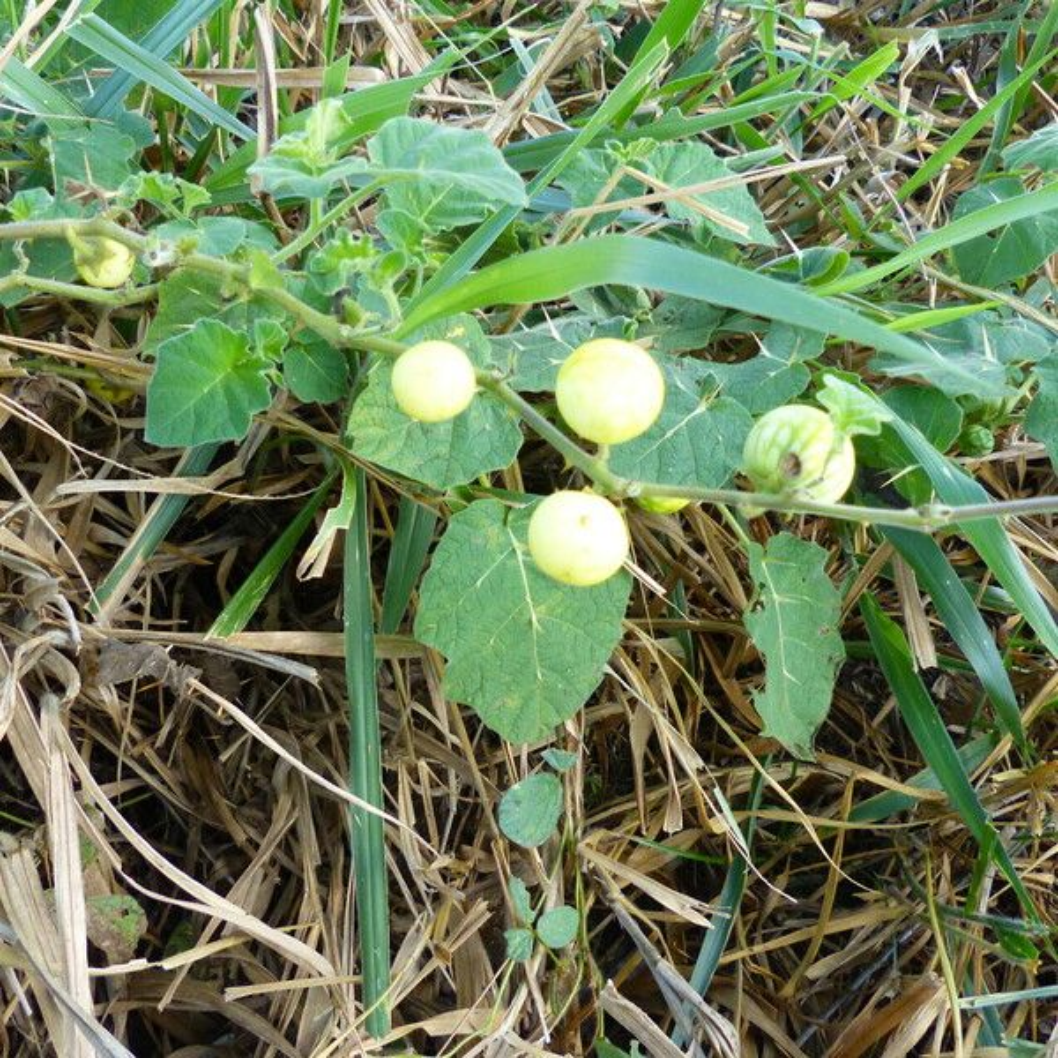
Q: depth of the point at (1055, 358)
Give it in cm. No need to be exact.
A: 54 cm
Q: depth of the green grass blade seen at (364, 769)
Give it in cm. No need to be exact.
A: 50 cm
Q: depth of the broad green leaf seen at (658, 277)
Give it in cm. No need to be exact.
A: 42 cm
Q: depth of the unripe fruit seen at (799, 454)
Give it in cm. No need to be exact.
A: 39 cm
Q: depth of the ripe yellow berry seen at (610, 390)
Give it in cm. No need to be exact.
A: 38 cm
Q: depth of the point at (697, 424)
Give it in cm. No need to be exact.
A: 49 cm
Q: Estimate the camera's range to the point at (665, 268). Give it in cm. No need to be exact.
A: 42 cm
